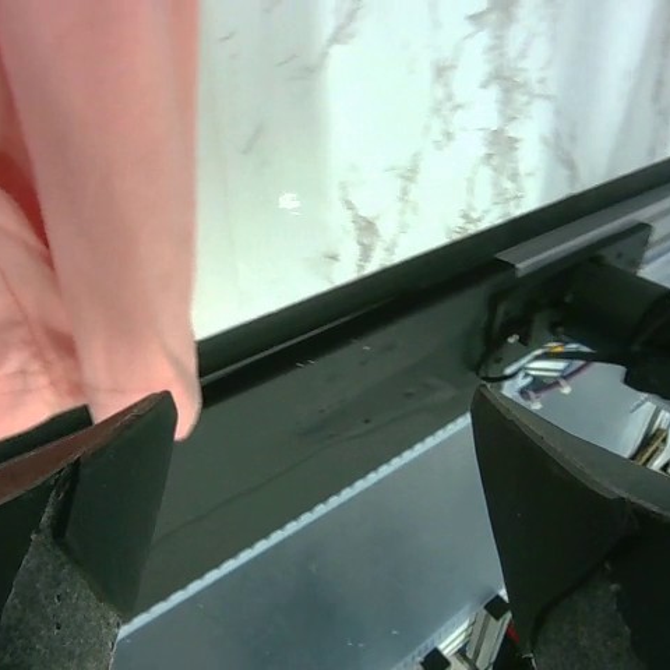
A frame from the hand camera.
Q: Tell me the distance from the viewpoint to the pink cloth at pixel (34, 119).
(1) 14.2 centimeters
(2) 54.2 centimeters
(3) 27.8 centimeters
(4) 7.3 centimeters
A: (1) 14.2 centimeters
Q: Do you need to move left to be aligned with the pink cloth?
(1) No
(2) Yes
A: (2) Yes
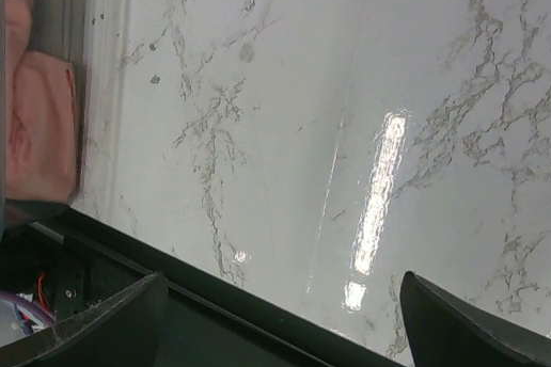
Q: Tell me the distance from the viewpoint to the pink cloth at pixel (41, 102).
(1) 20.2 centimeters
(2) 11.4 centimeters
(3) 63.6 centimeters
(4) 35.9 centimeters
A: (4) 35.9 centimeters
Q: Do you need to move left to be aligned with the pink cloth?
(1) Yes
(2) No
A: (1) Yes
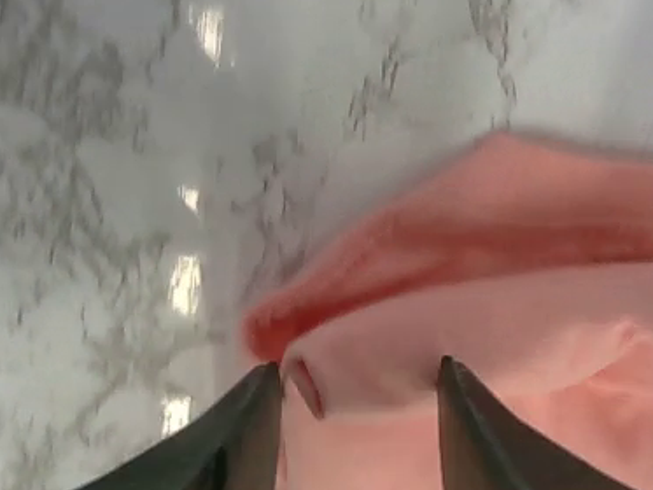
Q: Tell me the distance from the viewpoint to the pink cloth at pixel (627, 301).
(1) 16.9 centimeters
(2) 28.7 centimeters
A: (1) 16.9 centimeters
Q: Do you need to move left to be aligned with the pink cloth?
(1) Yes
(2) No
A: (2) No
